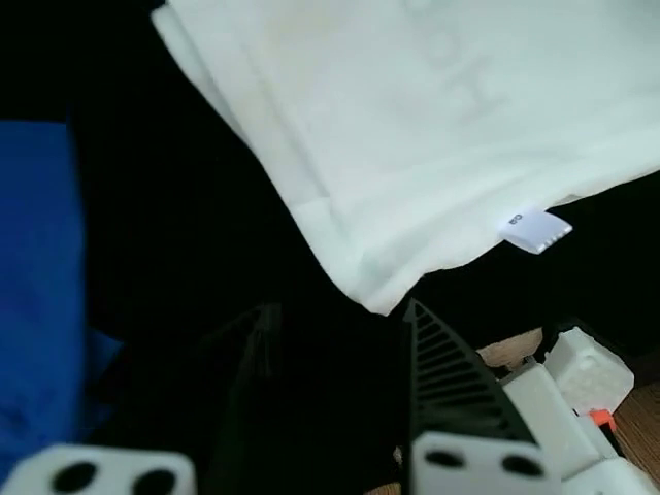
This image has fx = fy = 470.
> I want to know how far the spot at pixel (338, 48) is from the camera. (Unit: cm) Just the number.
16.7
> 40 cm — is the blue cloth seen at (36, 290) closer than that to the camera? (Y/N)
Y
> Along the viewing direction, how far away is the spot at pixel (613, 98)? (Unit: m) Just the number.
0.190
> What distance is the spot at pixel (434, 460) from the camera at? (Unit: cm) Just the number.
7.6
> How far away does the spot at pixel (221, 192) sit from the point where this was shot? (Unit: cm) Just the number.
18.0
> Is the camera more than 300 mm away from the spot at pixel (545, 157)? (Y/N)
N
